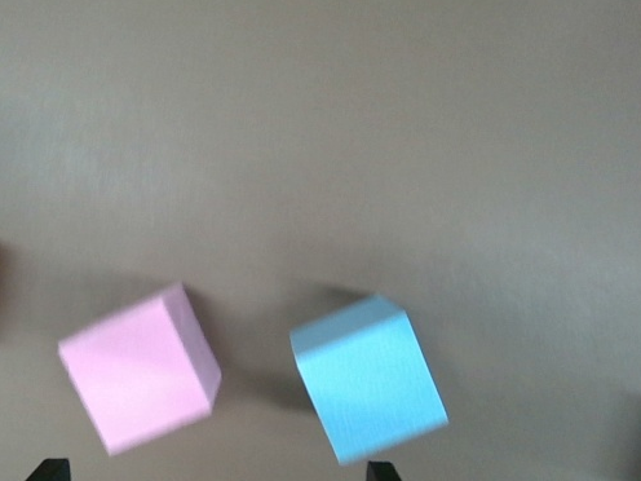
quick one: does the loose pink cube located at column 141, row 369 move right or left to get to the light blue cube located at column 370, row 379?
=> Right.
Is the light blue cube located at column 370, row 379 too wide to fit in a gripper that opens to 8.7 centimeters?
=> No.
